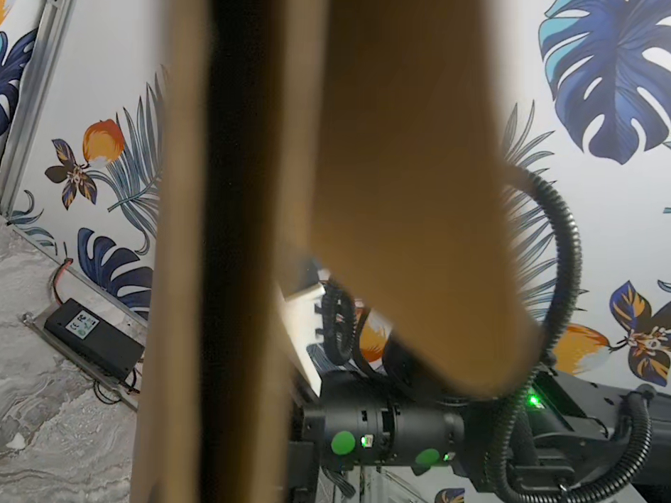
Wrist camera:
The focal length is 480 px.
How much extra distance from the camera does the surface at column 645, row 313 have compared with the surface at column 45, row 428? approximately 233 mm
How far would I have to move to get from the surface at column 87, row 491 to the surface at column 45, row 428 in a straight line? approximately 88 mm
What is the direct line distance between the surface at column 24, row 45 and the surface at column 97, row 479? approximately 619 mm
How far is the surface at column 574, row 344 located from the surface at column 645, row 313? approximately 81 mm
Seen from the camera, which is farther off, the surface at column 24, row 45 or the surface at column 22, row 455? the surface at column 24, row 45
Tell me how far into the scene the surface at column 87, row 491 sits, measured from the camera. approximately 489 mm
